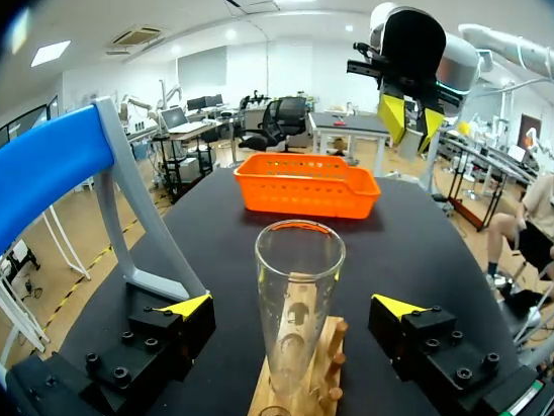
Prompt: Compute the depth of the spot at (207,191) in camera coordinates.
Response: About 0.561 m.

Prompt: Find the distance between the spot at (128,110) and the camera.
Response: About 1.991 m.

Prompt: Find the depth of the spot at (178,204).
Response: About 0.504 m.

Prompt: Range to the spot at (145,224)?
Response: About 0.192 m.

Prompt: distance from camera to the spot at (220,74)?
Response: About 4.725 m.

